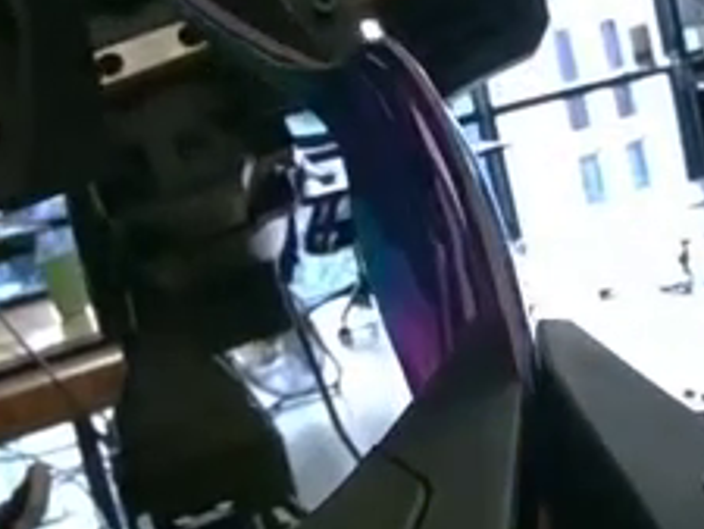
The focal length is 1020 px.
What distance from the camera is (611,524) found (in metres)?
0.075

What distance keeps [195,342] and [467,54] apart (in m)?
0.154

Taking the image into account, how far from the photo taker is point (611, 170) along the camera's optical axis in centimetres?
522.0

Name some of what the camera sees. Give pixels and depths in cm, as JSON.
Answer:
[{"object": "iridescent utensil", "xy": [448, 239], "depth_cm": 10.9}]

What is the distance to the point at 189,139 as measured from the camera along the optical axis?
24.9 centimetres

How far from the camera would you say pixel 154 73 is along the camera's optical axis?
23.8cm

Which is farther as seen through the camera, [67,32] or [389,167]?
[67,32]

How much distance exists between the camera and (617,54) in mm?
5178

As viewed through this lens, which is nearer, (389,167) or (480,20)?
(389,167)

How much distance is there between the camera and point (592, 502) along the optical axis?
7.9 centimetres

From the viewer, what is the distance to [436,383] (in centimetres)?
8.8

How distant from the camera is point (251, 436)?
550mm

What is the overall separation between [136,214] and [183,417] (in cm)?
28.2

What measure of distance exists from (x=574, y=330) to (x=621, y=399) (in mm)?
18

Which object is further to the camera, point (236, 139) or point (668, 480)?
point (236, 139)

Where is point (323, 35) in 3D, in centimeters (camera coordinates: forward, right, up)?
(21.8, -0.6, 4.9)

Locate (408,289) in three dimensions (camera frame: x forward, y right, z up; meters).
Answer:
(0.116, 0.007, -0.003)

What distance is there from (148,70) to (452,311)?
0.487ft
